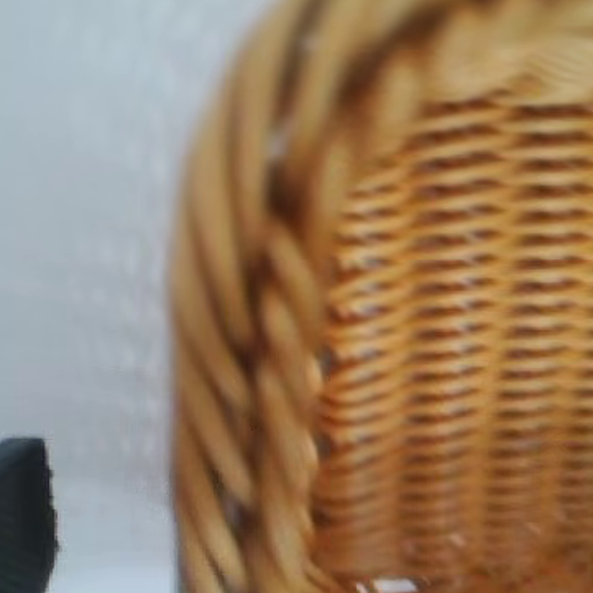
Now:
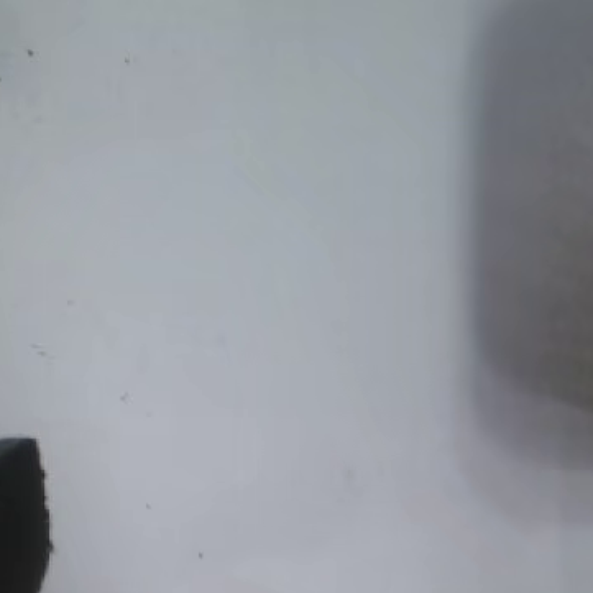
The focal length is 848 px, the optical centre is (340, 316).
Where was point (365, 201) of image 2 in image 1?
out of view
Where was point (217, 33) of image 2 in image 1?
out of view
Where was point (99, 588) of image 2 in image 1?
out of view
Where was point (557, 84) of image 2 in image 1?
out of view
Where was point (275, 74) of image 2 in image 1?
out of view
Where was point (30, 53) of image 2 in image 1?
out of view
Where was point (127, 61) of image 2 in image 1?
out of view
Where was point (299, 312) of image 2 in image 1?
out of view
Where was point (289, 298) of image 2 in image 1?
out of view
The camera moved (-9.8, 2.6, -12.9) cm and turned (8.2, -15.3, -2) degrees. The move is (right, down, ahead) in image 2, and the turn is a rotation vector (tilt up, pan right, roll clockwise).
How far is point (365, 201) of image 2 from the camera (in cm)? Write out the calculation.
Match in image 1: out of view, so can't triangulate
Depth ≈ 29.3 cm
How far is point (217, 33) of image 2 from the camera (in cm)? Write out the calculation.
Match in image 1: out of view, so can't triangulate
Depth ≈ 27.4 cm
